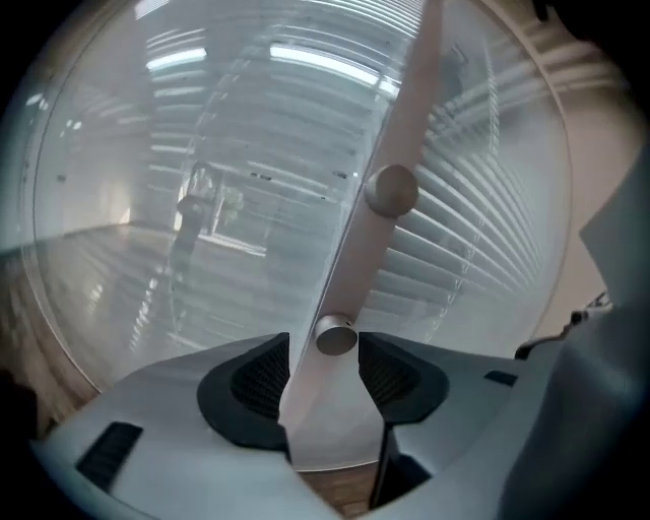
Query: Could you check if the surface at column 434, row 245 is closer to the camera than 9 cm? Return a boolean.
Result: False
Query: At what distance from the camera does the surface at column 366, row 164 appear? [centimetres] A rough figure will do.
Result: I'd estimate 9 cm.
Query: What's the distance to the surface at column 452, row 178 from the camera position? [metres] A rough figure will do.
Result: About 0.14 m from the camera.
